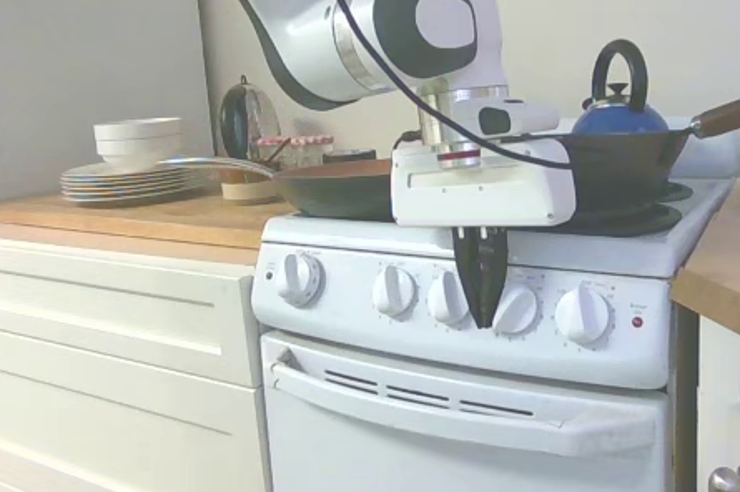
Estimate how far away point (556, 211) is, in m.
0.55
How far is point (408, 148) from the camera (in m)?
0.67
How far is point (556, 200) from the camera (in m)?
0.55
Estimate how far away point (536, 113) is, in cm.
55.8
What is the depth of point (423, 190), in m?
0.64
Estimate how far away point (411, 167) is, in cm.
64.6
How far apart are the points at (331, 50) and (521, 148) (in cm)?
17.3
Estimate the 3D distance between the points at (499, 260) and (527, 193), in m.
0.09
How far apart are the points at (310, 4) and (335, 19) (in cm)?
5.0
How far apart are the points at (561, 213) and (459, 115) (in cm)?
12.1
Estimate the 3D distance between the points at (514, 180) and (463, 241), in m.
0.09
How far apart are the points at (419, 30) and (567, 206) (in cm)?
19.3
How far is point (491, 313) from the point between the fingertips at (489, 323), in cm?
1.8
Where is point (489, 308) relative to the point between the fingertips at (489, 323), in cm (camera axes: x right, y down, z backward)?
-0.1, -1.8, 1.6
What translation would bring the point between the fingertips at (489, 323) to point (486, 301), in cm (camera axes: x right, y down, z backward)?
-0.4, -2.4, 1.5
